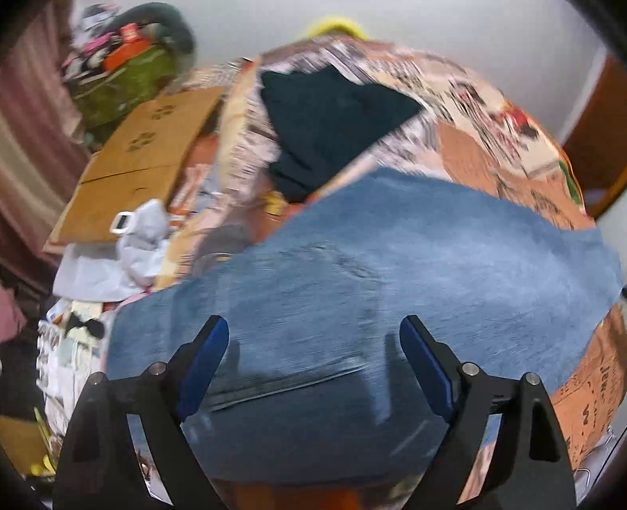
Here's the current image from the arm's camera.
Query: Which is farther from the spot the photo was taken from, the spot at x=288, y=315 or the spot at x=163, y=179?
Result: That's the spot at x=163, y=179.
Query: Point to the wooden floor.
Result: This image doesn't seem to have a wooden floor in it.
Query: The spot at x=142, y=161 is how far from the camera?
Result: Roughly 16 inches.
